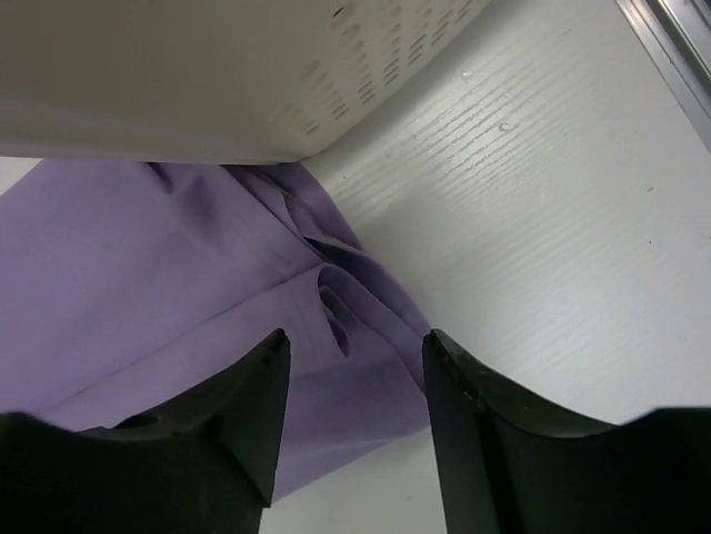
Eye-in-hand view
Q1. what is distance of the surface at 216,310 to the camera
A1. In this image, the depth of the surface at 216,310 is roughly 21.7 cm.

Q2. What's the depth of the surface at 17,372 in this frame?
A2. The camera is separated from the surface at 17,372 by 23.4 cm.

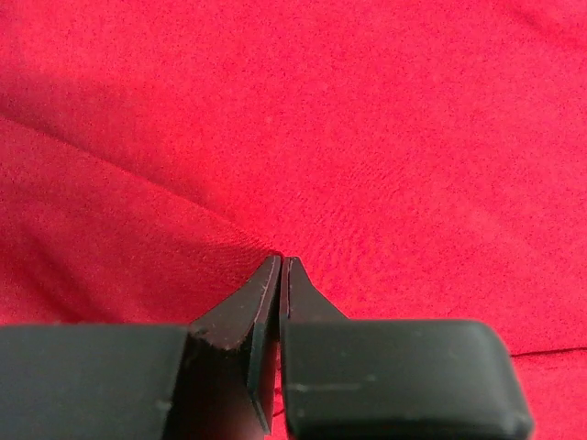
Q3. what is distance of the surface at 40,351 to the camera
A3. In this image, the depth of the surface at 40,351 is roughly 3.3 cm.

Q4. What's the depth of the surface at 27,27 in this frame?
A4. The camera is separated from the surface at 27,27 by 14.2 cm.

